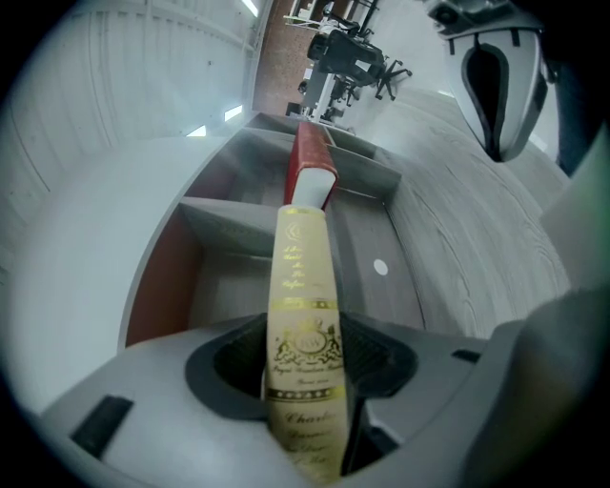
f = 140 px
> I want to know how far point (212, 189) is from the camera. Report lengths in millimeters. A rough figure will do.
The camera sees point (212, 189) at a depth of 240 millimetres.
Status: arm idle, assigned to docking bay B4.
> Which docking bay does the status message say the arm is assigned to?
Bay B4
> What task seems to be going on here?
A gripper seems to be handling an item at a compartmented shelf, either taking it out or putting it in.
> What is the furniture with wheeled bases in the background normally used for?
It is normally used for sitting on, such as at a desk.
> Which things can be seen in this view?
A cream item with gold lettering, a red book, a shelf with compartments, gripper parts, office chairs and ceiling lights are in view.
